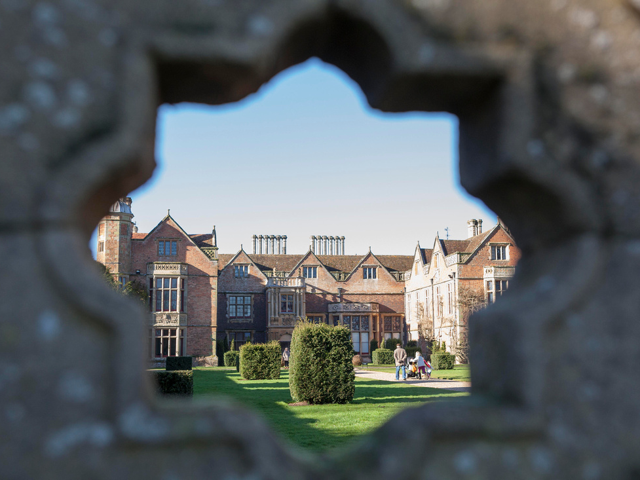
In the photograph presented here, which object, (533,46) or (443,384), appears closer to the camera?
(533,46)

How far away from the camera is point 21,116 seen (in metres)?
1.73

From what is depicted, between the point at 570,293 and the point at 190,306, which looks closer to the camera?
the point at 570,293

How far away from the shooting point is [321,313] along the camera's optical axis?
48655mm

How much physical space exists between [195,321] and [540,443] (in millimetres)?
38346

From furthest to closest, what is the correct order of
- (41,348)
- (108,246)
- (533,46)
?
(108,246), (533,46), (41,348)

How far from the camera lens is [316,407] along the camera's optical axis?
12.8m

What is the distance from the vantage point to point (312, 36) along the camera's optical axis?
6.74 ft

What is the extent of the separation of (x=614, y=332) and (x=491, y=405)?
1.75 feet

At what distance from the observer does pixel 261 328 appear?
1828 inches

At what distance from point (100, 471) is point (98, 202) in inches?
37.3

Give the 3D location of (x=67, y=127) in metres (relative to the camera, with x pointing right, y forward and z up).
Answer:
(-0.87, 1.76, 0.39)

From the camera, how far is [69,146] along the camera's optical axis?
1.76 m

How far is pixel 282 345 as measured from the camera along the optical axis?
150ft

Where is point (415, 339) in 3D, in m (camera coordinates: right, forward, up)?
(8.89, 47.09, -9.25)

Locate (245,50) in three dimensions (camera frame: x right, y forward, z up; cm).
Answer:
(-27, 183, 68)

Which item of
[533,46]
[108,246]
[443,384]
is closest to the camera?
[533,46]

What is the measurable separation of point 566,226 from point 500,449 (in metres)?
0.87

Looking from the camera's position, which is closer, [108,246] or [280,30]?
[280,30]

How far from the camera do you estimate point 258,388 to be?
1804cm

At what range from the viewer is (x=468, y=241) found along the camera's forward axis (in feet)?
146

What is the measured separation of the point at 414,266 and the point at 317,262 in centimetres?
948

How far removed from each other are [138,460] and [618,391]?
5.59 ft
